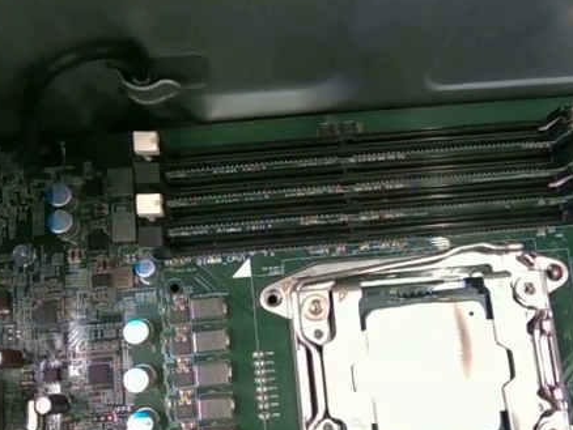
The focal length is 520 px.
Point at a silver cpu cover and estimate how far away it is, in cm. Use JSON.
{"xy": [432, 387], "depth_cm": 15.9}
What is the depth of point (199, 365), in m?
0.16
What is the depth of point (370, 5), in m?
0.13
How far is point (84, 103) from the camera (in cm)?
16.4
